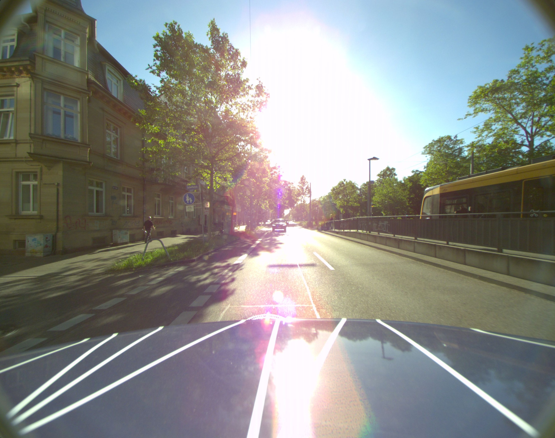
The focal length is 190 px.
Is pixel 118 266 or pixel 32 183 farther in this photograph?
pixel 32 183

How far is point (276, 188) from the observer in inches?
1252

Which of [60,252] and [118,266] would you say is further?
[60,252]

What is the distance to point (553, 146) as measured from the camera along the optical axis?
21478mm

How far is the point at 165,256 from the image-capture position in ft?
24.1

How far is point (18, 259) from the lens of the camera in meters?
8.58

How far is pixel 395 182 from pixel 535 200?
43.5 metres

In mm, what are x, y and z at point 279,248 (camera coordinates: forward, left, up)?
(10964, -38, -1516)

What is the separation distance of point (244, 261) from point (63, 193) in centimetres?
891

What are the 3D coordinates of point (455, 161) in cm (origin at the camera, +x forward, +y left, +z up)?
(3011, -2741, 928)

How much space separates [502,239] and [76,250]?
15577mm

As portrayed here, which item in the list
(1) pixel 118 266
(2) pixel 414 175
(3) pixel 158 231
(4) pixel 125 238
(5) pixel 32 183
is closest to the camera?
(1) pixel 118 266

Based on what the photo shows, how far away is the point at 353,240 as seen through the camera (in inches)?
502

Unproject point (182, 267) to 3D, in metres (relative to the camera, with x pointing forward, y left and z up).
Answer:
(7.13, 3.52, -1.69)

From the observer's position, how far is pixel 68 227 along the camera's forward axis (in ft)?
29.7

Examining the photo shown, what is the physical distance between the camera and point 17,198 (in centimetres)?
895

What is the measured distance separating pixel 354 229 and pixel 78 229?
15.7 metres

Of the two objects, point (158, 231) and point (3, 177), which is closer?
point (3, 177)

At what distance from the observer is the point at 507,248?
4.45 metres

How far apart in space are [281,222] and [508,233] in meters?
23.8

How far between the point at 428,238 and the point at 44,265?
572 inches

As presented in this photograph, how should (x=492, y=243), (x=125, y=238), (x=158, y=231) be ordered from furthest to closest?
(x=158, y=231) → (x=125, y=238) → (x=492, y=243)

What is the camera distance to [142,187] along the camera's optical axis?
13.8 meters
